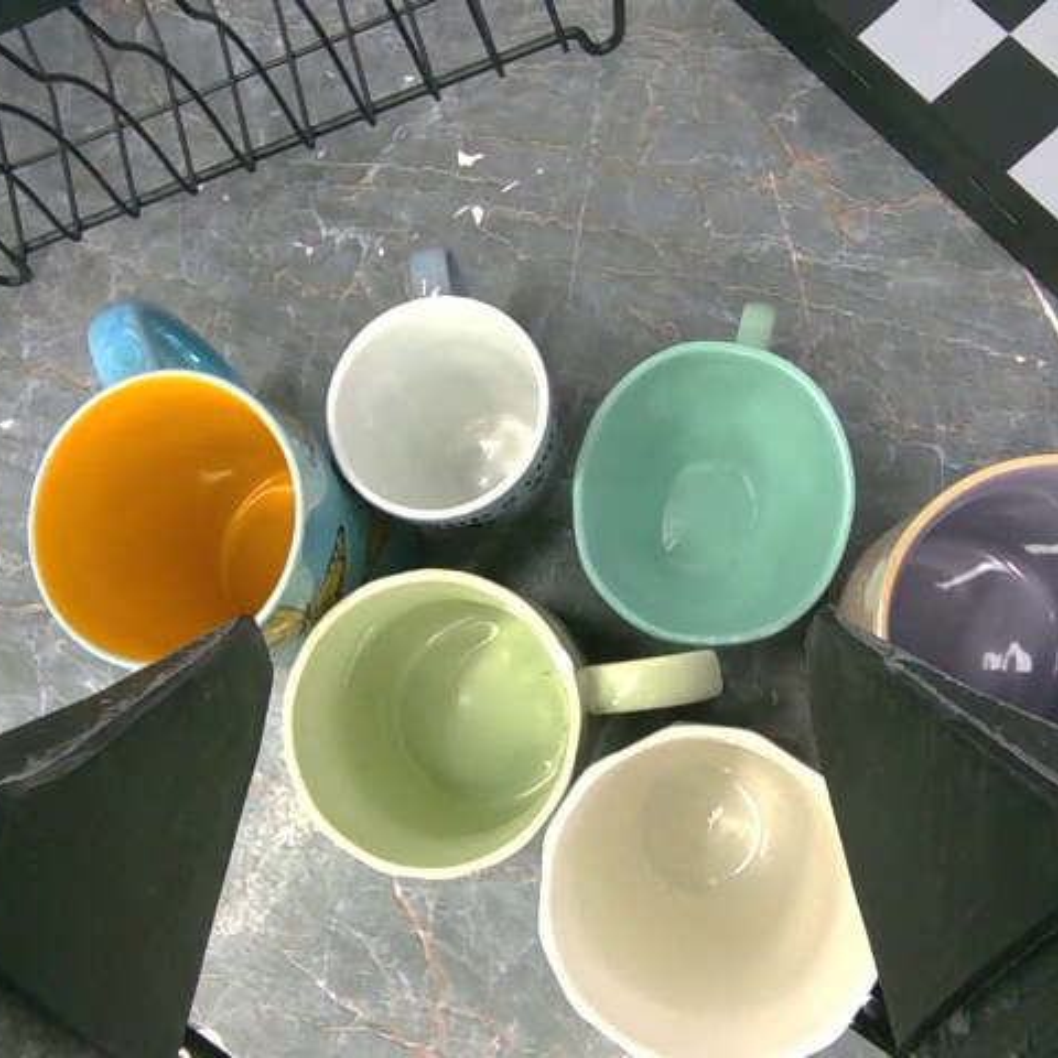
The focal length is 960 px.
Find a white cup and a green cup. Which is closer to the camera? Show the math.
White cup: pixel (708, 953), depth ~ 23.8 cm
Green cup: pixel (715, 463), depth ~ 34.9 cm
Depths: 23.8 < 34.9
Answer: white cup
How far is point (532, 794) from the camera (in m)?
0.341
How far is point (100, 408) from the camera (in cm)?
27.1
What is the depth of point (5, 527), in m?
0.401
